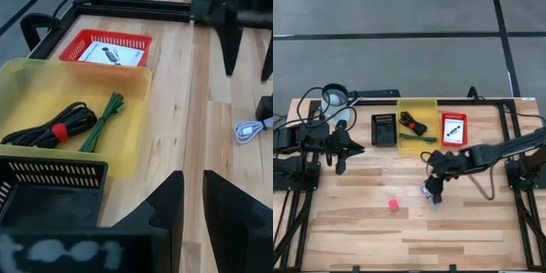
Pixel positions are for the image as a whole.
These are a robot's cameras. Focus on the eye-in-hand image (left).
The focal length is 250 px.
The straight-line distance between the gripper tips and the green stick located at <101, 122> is 32.1 cm.
